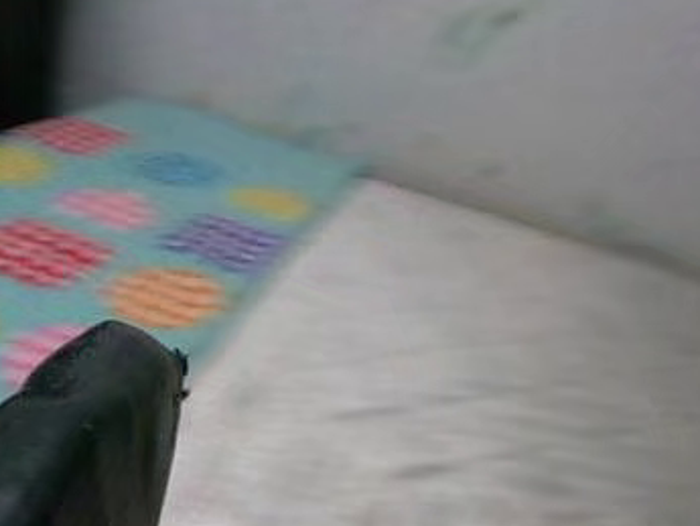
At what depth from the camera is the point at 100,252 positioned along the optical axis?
2.934 ft

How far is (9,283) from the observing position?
805 millimetres

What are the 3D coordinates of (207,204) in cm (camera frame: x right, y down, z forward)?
(-17.7, -7.2, 106.5)

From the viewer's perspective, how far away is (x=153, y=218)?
3.265ft

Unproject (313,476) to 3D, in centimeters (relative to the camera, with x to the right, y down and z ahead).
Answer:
(-2.8, 16.8, 64.3)

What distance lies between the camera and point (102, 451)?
74 millimetres

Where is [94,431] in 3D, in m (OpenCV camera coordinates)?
(-0.023, 0.015, 0.073)

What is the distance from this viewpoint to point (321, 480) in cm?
64.2

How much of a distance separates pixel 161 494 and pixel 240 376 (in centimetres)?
66.0

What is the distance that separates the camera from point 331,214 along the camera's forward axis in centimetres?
113.5

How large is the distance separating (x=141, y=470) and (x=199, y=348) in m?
0.699

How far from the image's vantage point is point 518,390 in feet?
2.735

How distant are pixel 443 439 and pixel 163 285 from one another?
334 mm

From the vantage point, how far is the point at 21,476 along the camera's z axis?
0.065 meters

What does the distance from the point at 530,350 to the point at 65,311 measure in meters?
0.488

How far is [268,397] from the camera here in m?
0.730
